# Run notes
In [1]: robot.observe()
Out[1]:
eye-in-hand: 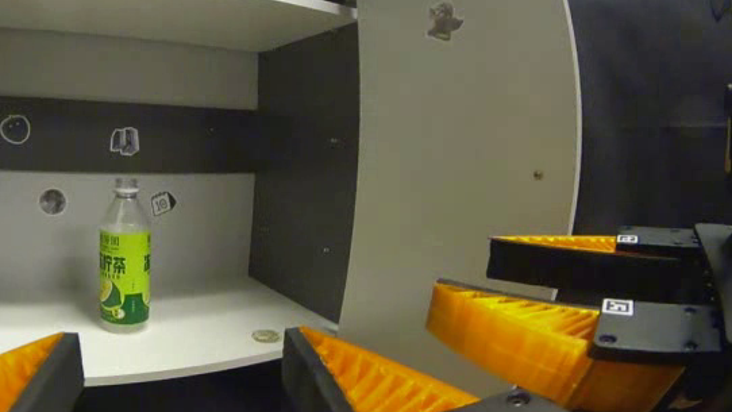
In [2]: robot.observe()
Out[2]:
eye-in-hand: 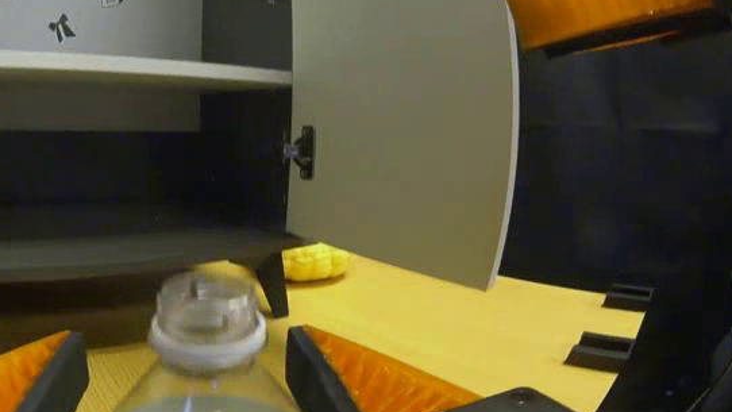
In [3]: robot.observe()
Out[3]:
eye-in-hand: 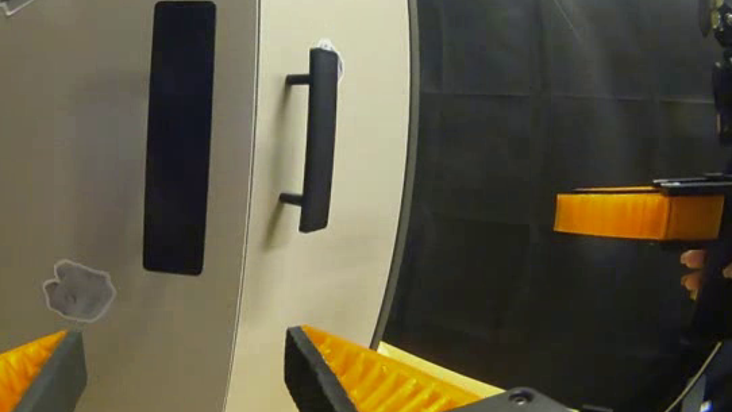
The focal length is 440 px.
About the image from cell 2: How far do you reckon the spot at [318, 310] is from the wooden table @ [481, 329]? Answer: approximately 23.2cm
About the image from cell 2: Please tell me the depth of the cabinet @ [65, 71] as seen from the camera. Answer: approximately 29.1cm
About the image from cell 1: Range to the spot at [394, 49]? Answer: approximately 44.6cm
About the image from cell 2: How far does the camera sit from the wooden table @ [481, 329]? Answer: approximately 56.3cm
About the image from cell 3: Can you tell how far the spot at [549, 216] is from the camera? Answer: approximately 106.5cm
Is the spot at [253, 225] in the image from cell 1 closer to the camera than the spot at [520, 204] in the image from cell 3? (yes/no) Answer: yes
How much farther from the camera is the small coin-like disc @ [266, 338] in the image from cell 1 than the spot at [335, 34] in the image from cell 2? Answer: 11.0cm
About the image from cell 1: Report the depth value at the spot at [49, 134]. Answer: approximately 46.3cm
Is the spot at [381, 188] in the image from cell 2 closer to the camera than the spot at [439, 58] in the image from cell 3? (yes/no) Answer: yes
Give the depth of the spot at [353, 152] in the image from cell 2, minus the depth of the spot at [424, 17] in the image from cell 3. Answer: -75.4cm
